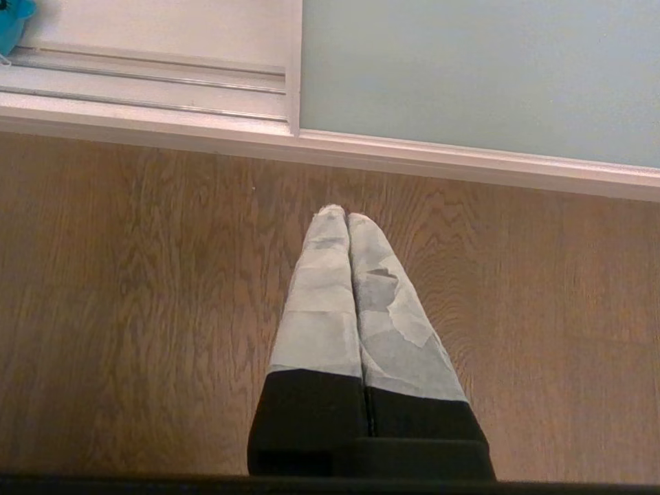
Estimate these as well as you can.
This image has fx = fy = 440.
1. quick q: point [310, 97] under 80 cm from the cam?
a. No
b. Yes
b. Yes
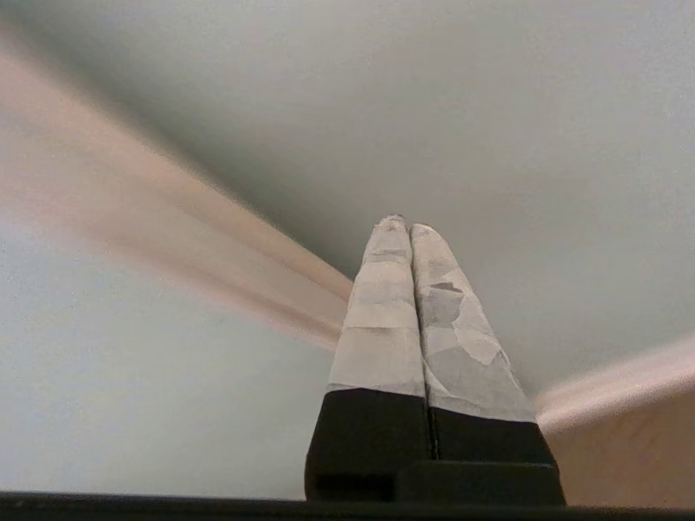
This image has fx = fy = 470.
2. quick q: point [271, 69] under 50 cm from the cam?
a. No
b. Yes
b. Yes
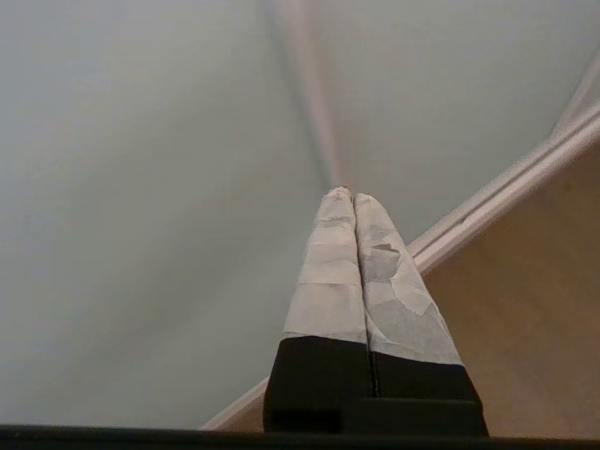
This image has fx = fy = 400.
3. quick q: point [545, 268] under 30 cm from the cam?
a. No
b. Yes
a. No
